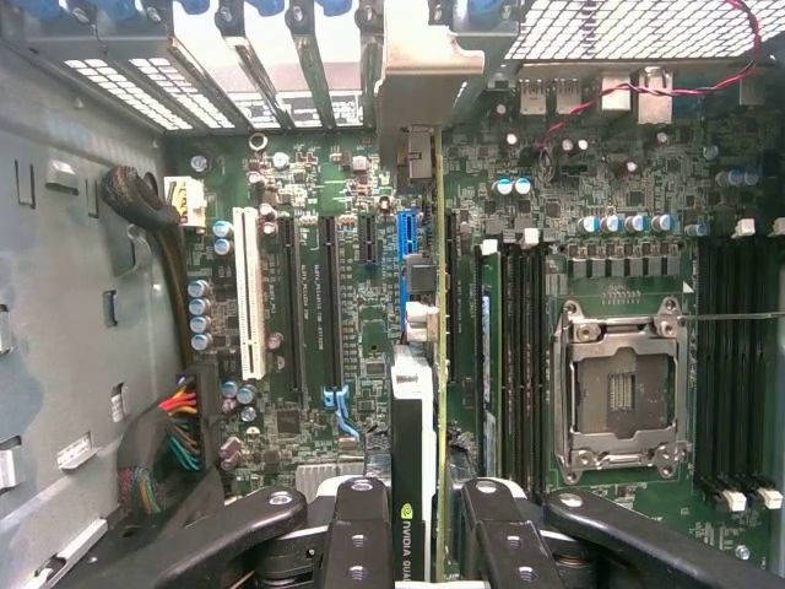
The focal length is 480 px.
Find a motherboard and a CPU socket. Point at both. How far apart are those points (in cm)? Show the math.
Motherboard: at (593, 244), depth ≈ 25.9 cm
CPU socket: at (620, 367), depth ≈ 26.3 cm
Offset in the image plane ≈ 6.9 cm
Depth offset = 26.3 - 25.9 = 0.4 cm
Distance = sqrt(offset in the image plane^2 + depth offset^2) = sqrt(6.9^2 + 0.4^2) = 6.9 cm
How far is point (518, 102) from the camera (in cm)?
24.6
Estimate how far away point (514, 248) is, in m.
0.25
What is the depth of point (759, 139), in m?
0.26
